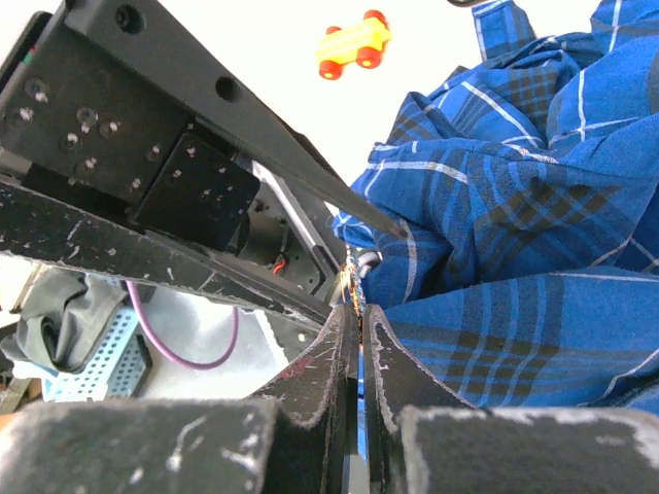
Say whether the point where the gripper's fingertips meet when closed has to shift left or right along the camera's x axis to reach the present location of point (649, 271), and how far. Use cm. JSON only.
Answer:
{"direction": "right", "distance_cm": 21.1}

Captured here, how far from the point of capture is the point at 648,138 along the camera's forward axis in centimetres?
16.0

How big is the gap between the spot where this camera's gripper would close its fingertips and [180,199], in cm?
8.3

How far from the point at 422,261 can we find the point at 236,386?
18.30 inches

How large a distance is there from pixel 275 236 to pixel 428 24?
298 millimetres

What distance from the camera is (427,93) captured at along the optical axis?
1.515ft

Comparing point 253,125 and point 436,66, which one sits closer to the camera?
point 253,125

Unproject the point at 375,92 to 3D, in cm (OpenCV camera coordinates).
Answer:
(5.4, -18.1, 51.8)

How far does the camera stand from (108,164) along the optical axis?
155mm

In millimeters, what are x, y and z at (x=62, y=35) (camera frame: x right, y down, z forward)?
(-75, -60, 132)

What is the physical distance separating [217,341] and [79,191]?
1.685 ft

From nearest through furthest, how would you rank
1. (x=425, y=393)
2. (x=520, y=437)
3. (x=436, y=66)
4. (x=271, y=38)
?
(x=520, y=437), (x=425, y=393), (x=436, y=66), (x=271, y=38)

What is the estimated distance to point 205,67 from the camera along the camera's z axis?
0.468 ft

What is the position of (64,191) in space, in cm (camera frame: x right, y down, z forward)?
(-8.3, -1.7, 14.8)

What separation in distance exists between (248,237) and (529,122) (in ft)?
1.07

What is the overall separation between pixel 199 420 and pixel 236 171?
166 millimetres

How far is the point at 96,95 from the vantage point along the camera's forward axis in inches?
5.67

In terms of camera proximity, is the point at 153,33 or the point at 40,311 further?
the point at 40,311

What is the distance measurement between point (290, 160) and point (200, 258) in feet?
0.15

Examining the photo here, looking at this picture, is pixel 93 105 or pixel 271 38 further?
pixel 271 38

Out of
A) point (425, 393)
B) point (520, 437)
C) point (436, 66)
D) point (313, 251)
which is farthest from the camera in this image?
point (313, 251)

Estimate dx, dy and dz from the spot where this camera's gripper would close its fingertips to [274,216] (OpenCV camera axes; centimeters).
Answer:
(-8.0, -6.1, 43.6)

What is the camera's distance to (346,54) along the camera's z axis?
1.757 feet

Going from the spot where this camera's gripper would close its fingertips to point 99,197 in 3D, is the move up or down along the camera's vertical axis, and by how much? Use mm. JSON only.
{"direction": "up", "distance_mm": 38}

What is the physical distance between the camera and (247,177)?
0.644 feet

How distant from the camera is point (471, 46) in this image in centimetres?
43.3

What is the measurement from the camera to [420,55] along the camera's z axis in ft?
1.57
